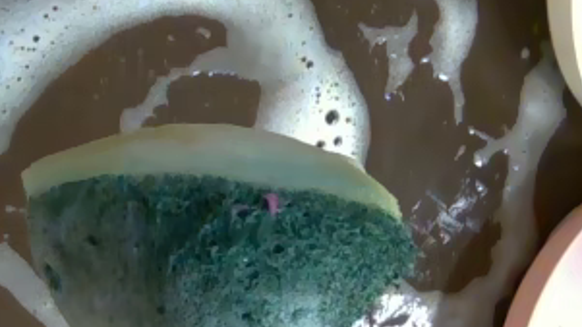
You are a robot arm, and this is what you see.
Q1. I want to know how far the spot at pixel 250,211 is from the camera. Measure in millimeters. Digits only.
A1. 78

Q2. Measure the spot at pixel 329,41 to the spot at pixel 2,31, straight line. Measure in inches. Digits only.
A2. 4.2

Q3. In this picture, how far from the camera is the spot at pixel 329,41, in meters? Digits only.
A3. 0.223

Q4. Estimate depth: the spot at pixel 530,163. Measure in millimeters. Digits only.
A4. 281

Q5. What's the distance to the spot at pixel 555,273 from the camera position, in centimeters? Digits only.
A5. 27.9

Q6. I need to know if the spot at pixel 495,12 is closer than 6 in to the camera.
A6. No

